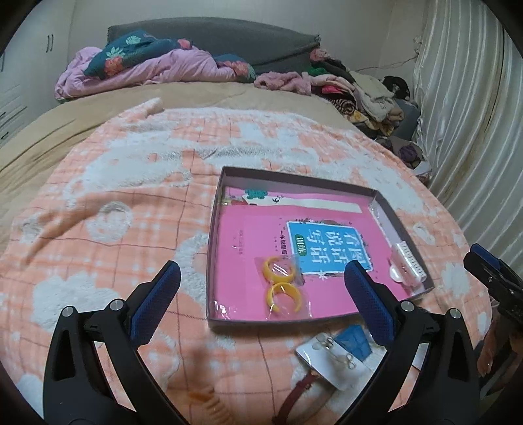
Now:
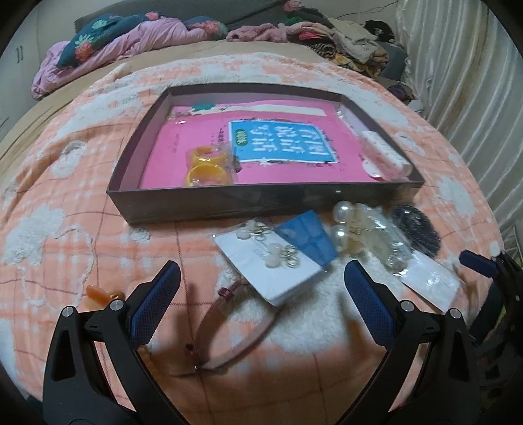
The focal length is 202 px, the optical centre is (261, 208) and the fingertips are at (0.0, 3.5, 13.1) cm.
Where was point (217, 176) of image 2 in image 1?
[292, 294]
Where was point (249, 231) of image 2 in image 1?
[321, 343]
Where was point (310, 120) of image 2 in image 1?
[350, 220]
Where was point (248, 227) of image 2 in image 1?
[318, 339]
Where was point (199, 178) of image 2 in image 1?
[278, 297]
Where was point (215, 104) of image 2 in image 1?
[267, 192]
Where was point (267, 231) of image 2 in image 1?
[332, 342]
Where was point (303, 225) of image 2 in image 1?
[354, 336]
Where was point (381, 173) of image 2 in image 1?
[403, 279]
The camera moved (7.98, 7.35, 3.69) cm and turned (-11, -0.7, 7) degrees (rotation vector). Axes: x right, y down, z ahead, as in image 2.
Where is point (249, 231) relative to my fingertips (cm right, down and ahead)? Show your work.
Same point in image 1: (321, 343)
Lens distortion: too large to triangulate
Depth by eye ≈ 13.7 cm
Right of the camera = (x - centre x) × depth / focal length = (249 - 261) × 13.7 / 202 = -0.8 cm
Down from the camera = (y - centre y) × depth / focal length = (231 - 208) × 13.7 / 202 = 1.6 cm
From the fingertips = (right, down, depth) - fingertips = (-0.8, 1.6, 13.7) - (0.0, 3.5, 13.1) = (-0.8, -1.9, 0.6) cm
Would closing now pinch that exact spot? maybe
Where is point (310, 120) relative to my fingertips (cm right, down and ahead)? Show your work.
Same point in image 1: (350, 220)
Lens distortion: too large to triangulate
Depth by eye ≈ 28.1 cm
Right of the camera ≈ 7.5 cm
Down from the camera ≈ -13.4 cm
From the fingertips = (right, down, depth) - fingertips = (7.5, -13.4, 28.1) - (0.0, 3.5, 13.1) = (7.5, -16.9, 15.0) cm
Would closing now pinch that exact spot? no
